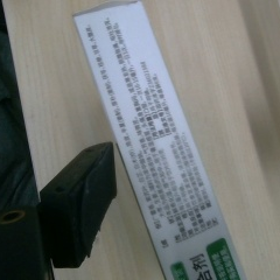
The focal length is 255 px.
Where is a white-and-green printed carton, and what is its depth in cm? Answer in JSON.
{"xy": [157, 137], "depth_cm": 9.3}
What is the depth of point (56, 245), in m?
0.067
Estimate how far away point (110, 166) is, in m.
0.093
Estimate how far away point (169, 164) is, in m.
0.092
